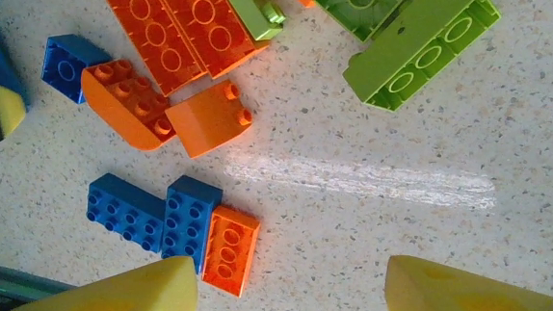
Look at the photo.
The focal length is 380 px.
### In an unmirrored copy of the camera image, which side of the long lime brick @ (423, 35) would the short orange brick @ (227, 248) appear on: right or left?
left

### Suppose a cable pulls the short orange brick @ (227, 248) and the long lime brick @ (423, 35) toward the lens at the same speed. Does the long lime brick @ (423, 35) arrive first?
yes

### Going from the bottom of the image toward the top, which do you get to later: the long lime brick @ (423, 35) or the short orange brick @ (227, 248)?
the long lime brick

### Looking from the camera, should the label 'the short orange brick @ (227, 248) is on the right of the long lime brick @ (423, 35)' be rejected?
yes

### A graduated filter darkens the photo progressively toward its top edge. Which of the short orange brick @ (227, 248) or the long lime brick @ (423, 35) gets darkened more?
the long lime brick

